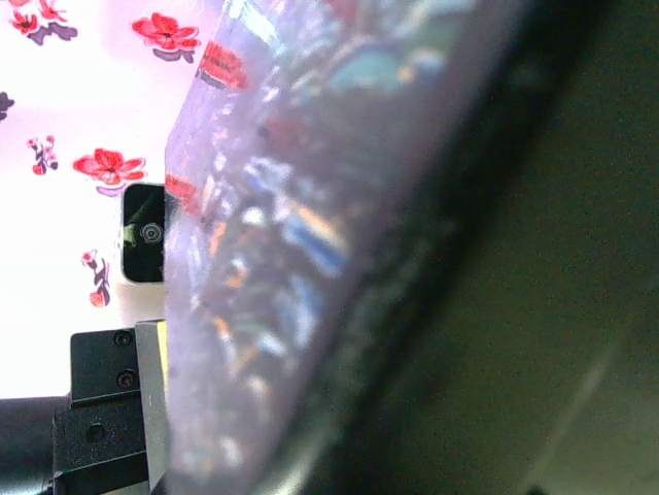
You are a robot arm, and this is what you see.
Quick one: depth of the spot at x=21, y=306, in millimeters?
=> 660
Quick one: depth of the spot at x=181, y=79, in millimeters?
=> 760
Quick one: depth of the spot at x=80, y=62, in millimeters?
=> 694
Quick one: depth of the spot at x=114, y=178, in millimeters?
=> 716
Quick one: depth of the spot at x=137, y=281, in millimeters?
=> 158
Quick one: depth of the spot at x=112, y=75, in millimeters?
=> 713
